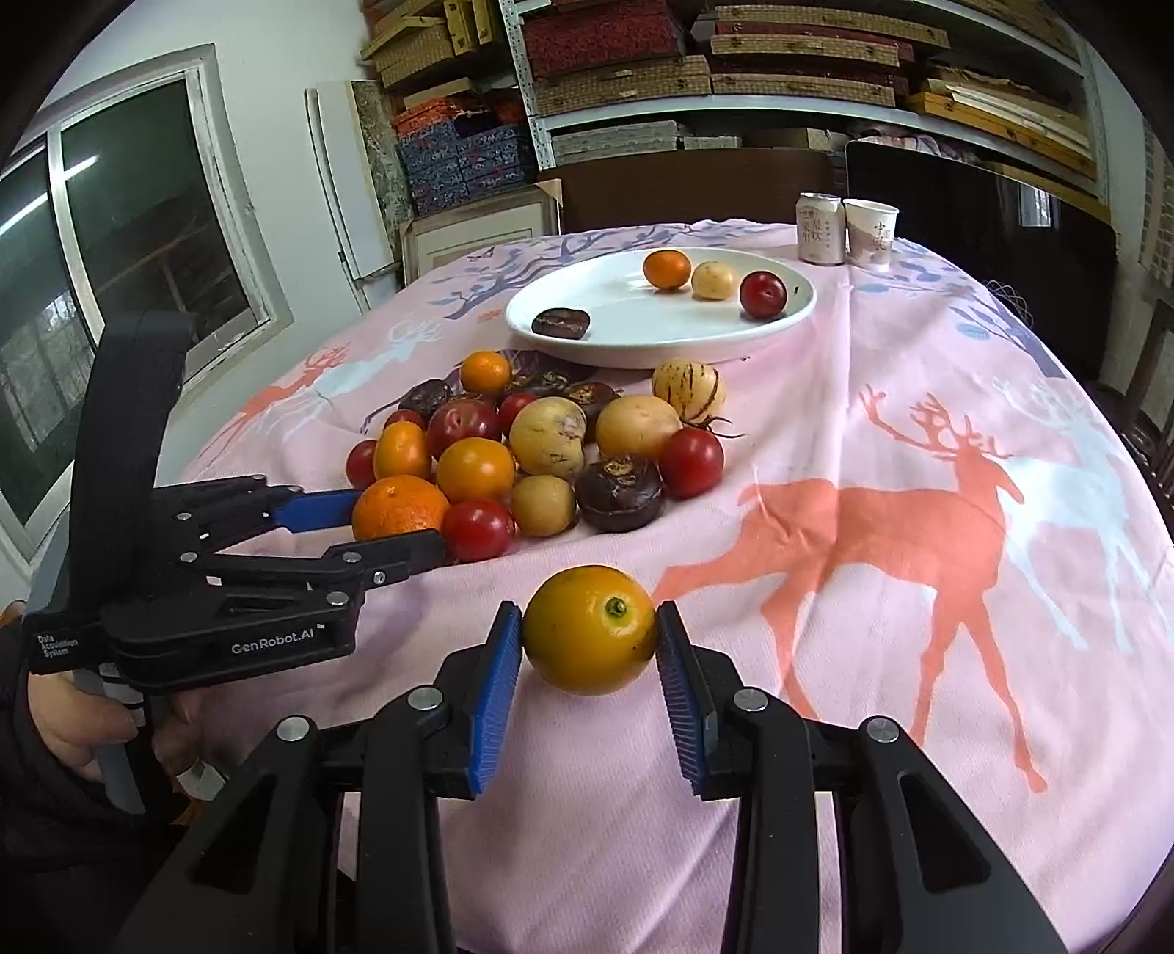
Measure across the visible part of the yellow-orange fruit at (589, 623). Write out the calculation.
True size ≈ 3.4 cm
Edge pixels: (589, 564), (589, 695)
Size in pixels = 695 - 564 = 131 px
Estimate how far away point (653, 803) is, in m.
0.104
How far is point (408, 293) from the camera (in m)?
0.619
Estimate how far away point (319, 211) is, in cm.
109.7
